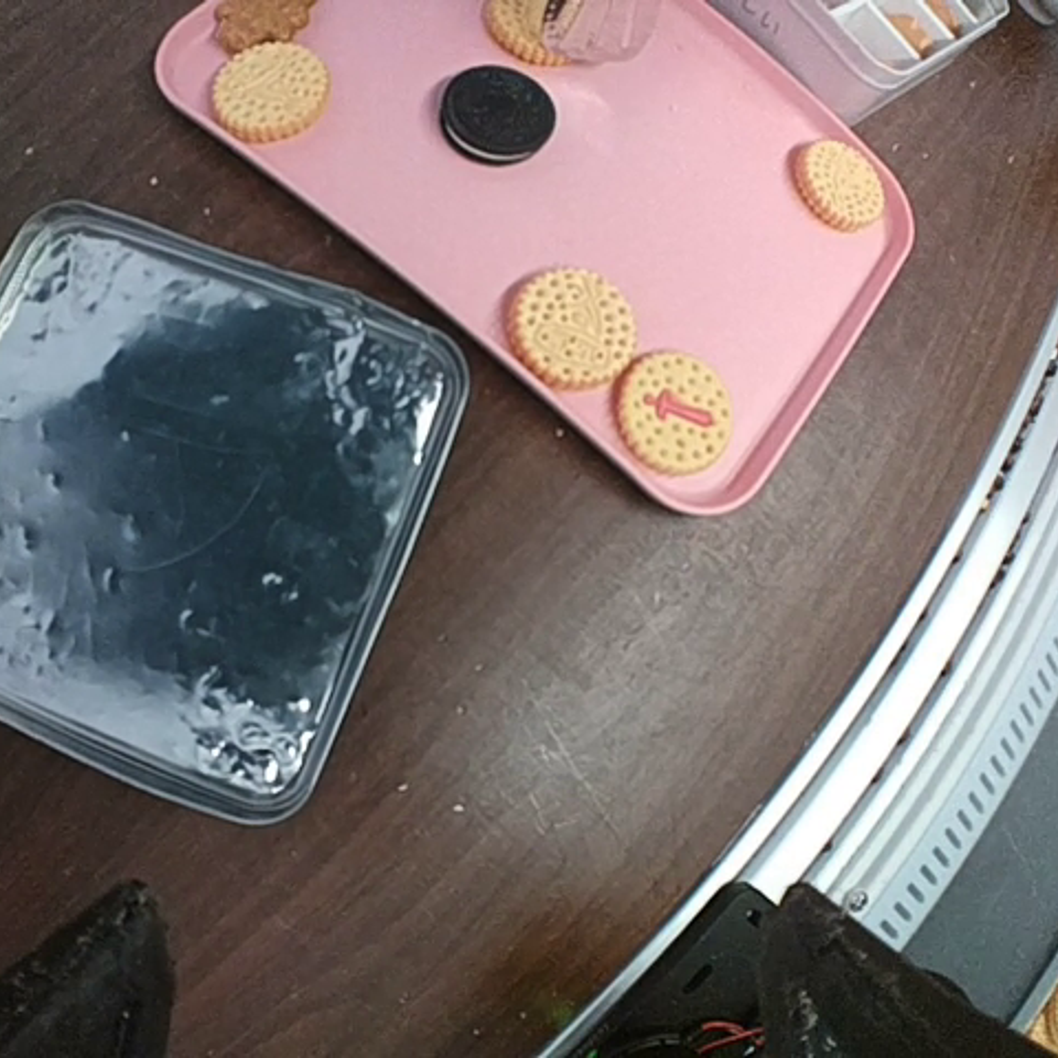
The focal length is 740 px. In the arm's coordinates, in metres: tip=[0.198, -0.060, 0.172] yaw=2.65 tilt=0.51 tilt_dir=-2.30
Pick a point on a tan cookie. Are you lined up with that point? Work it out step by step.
Tan cookie: pixel (671, 402)
Spot straight below the gripper: (406, 731)
Error right in the image ≈ 0.099 m
Error up in the image ≈ 0.121 m
Image right, in the arm's axes = (cos(yaw), sin(yaw)) = (cos(2.65), sin(2.65)) = (-0.882, 0.472)
Image up, in the arm's axes = (-sin(yaw), cos(yaw)) = (-0.472, -0.882)
Move = error right × image right + error up × image up = 0.099 × (-0.882, 0.472) + 0.121 × (-0.472, -0.882) = (-0.144, -0.060) m
New position = tip + move = (0.198, -0.060) + (-0.144, -0.060) = (0.054, -0.120) m
Distance to move = √((-0.144)² + (-0.060)²) = 0.156 m
Lined up (within 0.02 m)? 0.156 ≥ 0.02, so no
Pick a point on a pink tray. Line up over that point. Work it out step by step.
Pink tray: pixel (662, 188)
Spot straight below the gripper: (406, 731)
Error right in the image ≈ 0.104 m
Error up in the image ≈ 0.218 m
Image right, in the arm's axes = (cos(yaw), sin(yaw)) = (cos(2.65), sin(2.65)) = (-0.882, 0.472)
Image up, in the arm's axes = (-sin(yaw), cos(yaw)) = (-0.472, -0.882)
Move = error right × image right + error up × image up = 0.104 × (-0.882, 0.472) + 0.218 × (-0.472, -0.882) = (-0.195, -0.143) m
New position = tip + move = (0.198, -0.060) + (-0.195, -0.143) = (0.003, -0.203) m
Distance to move = √((-0.195)² + (-0.143)²) = 0.242 m
Lined up before the move (within 0.02 m)? 0.242 ≥ 0.02, so no
